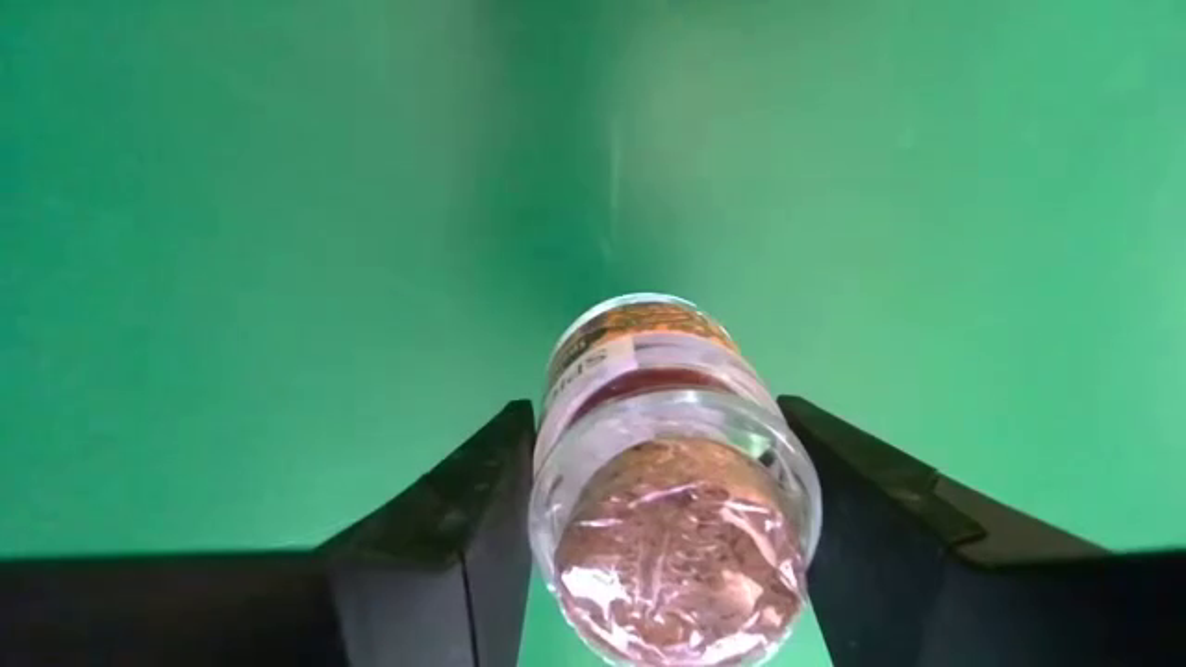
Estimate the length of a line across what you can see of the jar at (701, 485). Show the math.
Real size ≈ 4.0 cm
Opposite edges: (534, 470), (820, 497)
Apparent size = √((820 − 534)² + (497 − 470)²) = 287 px
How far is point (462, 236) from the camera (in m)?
0.154
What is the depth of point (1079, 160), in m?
0.158
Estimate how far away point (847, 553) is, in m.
0.078
